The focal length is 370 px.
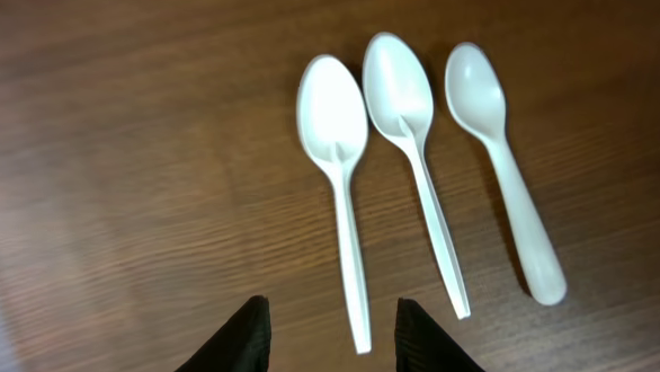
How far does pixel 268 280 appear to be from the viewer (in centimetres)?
21.1

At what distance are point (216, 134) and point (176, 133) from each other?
0.02m

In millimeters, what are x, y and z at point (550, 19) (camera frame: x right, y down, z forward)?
(137, -103, 223)

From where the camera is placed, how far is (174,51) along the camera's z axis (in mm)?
206

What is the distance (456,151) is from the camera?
21.9 cm

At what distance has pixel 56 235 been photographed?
7.96 inches

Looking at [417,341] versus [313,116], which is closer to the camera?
[417,341]

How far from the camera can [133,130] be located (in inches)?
8.07

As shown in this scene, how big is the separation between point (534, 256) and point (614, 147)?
0.09 metres

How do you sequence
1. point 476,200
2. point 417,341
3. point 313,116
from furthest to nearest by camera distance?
point 476,200, point 313,116, point 417,341

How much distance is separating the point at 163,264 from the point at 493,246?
0.19 m

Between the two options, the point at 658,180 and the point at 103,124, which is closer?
the point at 103,124

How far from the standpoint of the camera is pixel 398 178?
216 mm

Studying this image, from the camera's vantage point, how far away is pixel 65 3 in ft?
0.66

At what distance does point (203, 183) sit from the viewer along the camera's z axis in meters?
0.21

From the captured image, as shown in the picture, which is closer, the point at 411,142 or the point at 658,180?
the point at 411,142

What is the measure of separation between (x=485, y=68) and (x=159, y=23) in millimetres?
188

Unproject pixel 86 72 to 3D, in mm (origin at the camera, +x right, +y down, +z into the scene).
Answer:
(-137, -63, 203)

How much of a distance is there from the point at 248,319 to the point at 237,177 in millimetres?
140

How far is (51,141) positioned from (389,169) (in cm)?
19.1

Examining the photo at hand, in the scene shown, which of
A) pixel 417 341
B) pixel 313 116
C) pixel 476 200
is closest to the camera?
pixel 417 341

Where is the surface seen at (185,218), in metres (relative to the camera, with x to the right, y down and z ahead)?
(-0.082, 0.018, 0.207)

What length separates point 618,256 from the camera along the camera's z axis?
22.7cm
